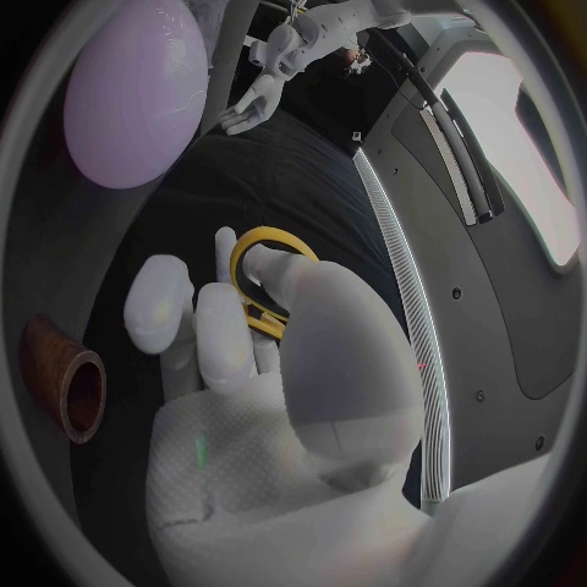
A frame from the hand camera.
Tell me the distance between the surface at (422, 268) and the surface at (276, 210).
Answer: Around 127.2cm
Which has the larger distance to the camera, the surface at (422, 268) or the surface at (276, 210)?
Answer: The surface at (422, 268)
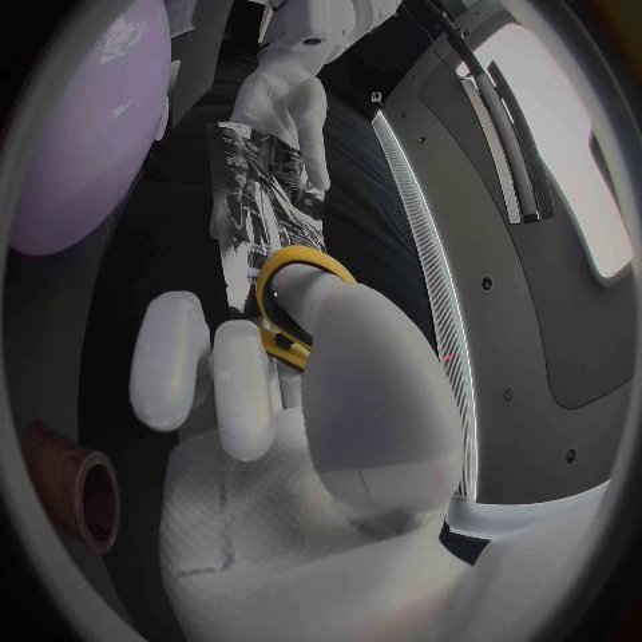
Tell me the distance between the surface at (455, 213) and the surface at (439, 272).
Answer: Around 43.0cm
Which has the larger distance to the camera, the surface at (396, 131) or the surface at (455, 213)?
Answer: The surface at (396, 131)
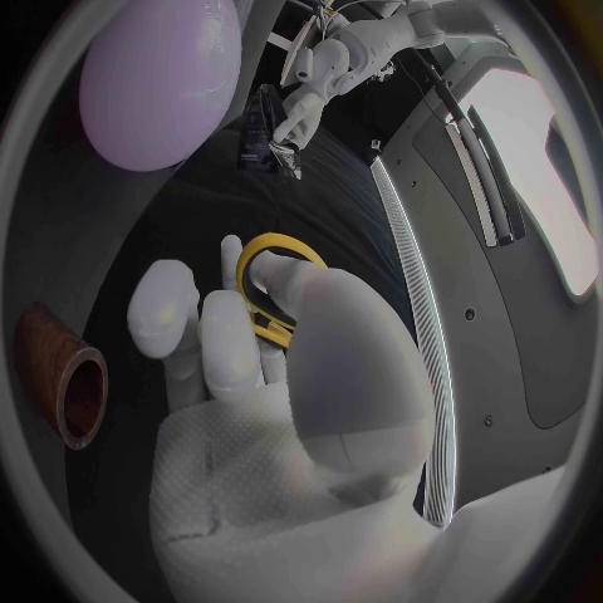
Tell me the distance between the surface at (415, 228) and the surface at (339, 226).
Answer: Around 96.8cm
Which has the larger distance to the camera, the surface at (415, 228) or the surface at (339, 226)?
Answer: The surface at (415, 228)
